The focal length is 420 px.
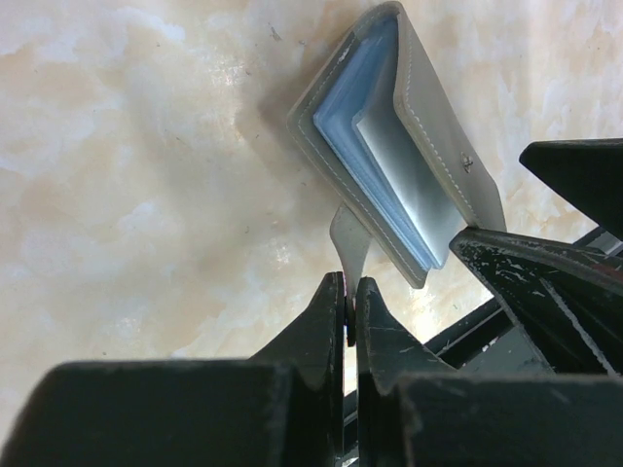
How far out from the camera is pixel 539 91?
0.248m

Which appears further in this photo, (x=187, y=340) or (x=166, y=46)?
(x=187, y=340)

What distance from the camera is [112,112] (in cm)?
13.8

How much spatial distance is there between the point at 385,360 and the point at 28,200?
4.67 inches

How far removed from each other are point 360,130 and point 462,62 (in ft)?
0.343

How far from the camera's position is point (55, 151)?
0.134m

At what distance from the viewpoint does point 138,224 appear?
151 mm

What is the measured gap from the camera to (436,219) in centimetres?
17.3

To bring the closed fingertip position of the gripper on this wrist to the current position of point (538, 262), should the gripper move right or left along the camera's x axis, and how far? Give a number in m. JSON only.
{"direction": "right", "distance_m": 0.060}

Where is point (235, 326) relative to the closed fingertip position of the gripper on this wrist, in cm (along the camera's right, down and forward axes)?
(-4.5, 2.0, 3.1)

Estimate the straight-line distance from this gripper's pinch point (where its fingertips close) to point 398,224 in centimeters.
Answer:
3.7

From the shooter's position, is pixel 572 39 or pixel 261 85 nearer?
pixel 261 85

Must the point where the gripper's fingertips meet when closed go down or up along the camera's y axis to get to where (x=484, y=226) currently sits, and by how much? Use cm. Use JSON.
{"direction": "up", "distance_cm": 2.2}

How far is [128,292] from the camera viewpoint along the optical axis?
155 mm

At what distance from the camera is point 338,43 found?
0.172m

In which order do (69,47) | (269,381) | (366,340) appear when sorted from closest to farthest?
1. (269,381)
2. (366,340)
3. (69,47)

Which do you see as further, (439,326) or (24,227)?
(439,326)

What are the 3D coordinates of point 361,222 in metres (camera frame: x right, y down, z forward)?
(0.021, -0.005, 0.170)

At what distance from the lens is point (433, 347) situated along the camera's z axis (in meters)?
0.256

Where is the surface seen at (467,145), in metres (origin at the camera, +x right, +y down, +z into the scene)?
(0.066, -0.037, 0.173)

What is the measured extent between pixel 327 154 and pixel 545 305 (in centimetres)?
9.4

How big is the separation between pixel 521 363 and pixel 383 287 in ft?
0.561

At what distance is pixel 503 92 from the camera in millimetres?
231

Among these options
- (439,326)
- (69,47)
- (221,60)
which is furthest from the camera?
(439,326)

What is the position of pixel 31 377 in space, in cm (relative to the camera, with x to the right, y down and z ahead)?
(-9.2, 4.7, 14.6)

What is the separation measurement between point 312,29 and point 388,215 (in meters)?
0.079

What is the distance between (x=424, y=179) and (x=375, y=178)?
2.2cm
